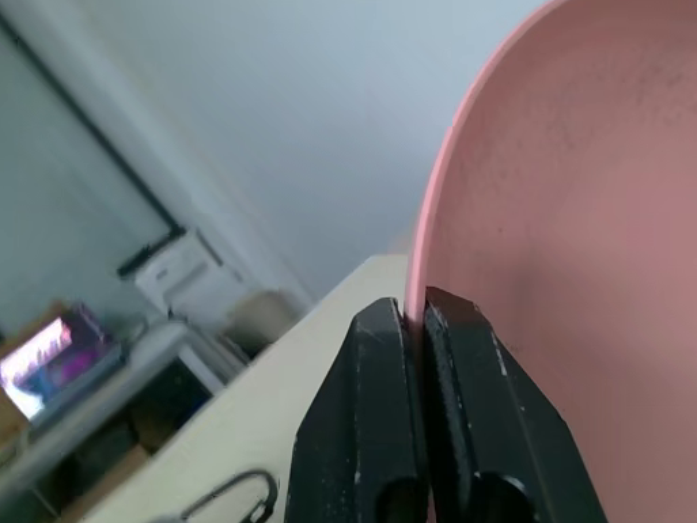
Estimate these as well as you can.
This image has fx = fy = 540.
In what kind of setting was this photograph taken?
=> The photograph was taken indoors, in a room with pale walls and a light-coloured table.
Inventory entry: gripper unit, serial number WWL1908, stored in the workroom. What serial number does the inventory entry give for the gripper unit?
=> The inventory entry gives the serial number as WWL1908.
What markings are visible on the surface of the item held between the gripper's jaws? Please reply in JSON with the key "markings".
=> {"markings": "faint dark smudges or scuffs"}
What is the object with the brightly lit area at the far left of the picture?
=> It appears to be a screen, possibly that of a laptop, showing bright pink and purple colours.
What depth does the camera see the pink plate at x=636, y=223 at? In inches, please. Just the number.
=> 5.6
